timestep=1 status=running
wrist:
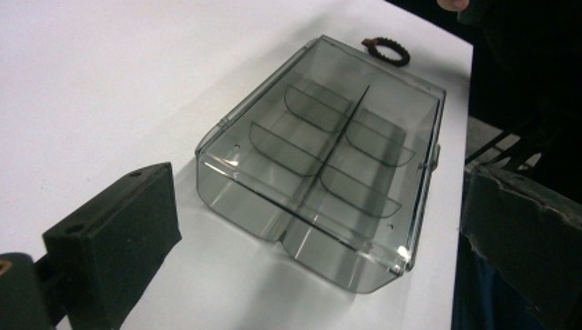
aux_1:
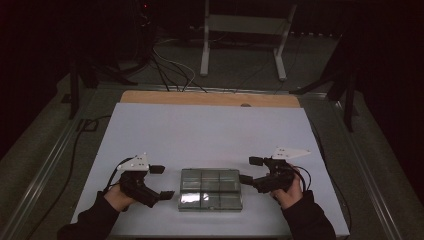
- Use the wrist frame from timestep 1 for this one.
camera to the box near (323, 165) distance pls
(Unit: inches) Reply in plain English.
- Looks like 9.4 inches.
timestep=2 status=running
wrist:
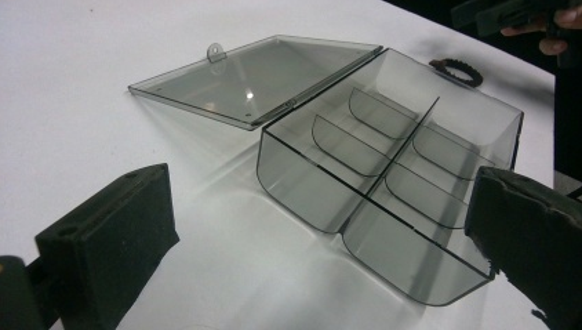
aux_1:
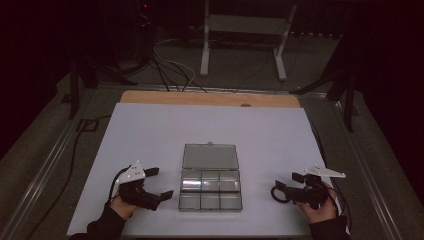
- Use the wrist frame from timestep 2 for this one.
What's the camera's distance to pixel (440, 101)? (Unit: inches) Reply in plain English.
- Roughly 10.6 inches.
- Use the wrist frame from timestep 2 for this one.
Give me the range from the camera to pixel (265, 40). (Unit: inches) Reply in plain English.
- Its depth is about 13.1 inches.
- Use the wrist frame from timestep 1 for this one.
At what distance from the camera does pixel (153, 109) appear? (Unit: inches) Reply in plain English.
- Maybe 9.2 inches.
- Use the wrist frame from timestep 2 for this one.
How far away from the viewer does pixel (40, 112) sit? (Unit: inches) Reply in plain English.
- I'd say 7.6 inches.
